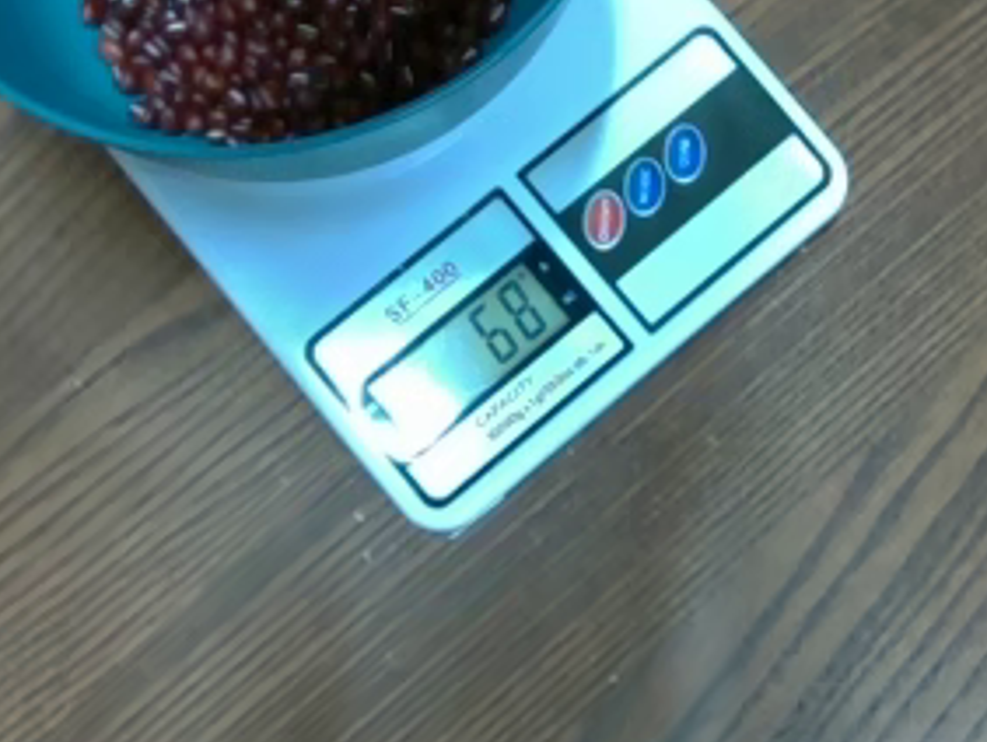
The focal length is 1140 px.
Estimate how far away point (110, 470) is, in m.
0.310
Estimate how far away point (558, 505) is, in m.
0.307
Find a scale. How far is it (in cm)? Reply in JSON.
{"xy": [467, 285], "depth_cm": 30.0}
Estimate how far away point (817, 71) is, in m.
0.330
